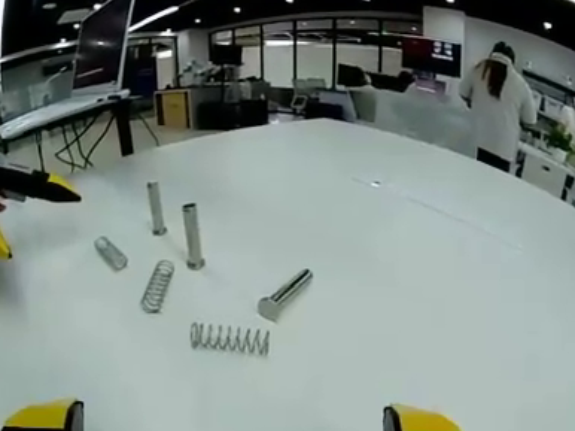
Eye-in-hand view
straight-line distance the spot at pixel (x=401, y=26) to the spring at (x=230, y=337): 562.4 cm
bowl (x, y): Not found
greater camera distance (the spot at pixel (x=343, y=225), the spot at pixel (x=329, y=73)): The spot at pixel (x=329, y=73)
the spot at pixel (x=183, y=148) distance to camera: 68.4 cm
